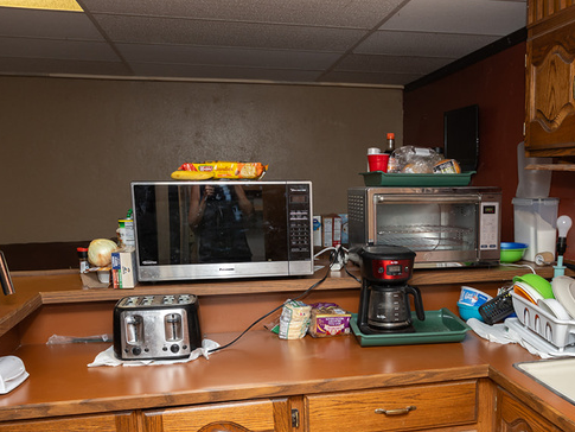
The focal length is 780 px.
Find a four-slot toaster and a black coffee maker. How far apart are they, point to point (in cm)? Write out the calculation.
Four-slot toaster: pixel (155, 326), depth ~ 228.8 cm
Black coffee maker: pixel (388, 290), depth ~ 254.8 cm
Gap in the image plane ~ 68.7 cm
Depth gap = 254.8 - 228.8 = 26.0 cm
Total distance = sqrt(gap in the image plane**2 + depth gap**2) = sqrt(68.7**2 + 26.0**2) = 73.5 cm
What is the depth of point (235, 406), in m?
2.119
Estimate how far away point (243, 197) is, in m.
2.503
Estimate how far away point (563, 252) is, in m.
2.865
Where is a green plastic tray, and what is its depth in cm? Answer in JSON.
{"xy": [420, 331], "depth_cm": 255.3}
